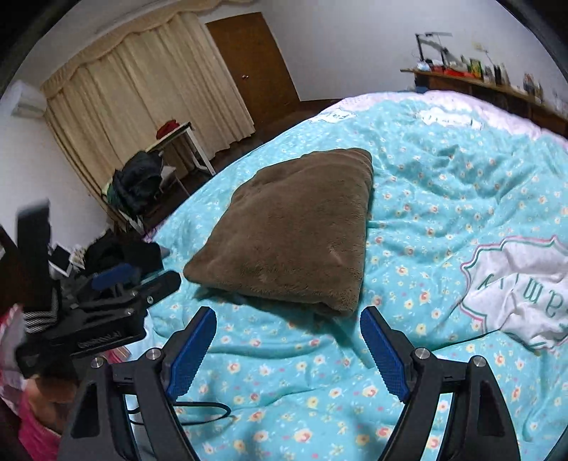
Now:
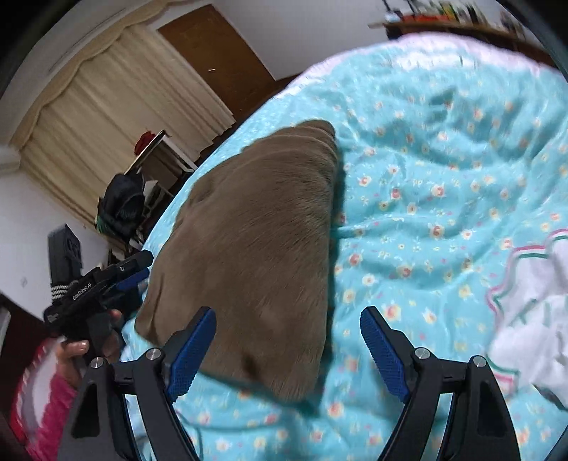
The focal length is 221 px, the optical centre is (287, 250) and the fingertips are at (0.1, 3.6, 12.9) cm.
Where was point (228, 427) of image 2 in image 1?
[276, 350]
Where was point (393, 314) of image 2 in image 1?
[403, 271]
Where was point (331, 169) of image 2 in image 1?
[370, 184]
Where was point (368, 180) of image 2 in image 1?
[390, 196]
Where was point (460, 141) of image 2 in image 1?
[454, 182]
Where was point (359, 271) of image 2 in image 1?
[381, 247]
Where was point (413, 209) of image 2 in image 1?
[416, 218]
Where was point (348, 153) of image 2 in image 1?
[377, 177]
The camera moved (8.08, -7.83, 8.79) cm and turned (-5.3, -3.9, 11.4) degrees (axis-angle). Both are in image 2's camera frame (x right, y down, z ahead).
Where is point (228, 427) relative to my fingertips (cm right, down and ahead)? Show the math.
Match in image 1: (276, 350)
Lens distortion: too large to triangulate
Estimated depth ≈ 15.5 cm
Right of the camera ≈ -5.6 cm
Down from the camera ≈ 16.9 cm
Offset = (right, down, depth) − fingertips = (-5.6, 16.9, 15.5) − (0.1, 3.6, 12.9) = (-5.7, 13.3, 2.6) cm
Between the fingers? no
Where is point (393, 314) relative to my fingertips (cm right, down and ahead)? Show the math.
Match in image 1: (403, 271)
Lens distortion: too large to triangulate
Estimated depth ≈ 15.9 cm
Right of the camera ≈ 8.6 cm
Down from the camera ≈ 5.2 cm
Offset = (right, down, depth) − fingertips = (8.6, 5.2, 15.9) − (0.1, 3.6, 12.9) = (8.5, 1.6, 3.0) cm
Between the fingers? no
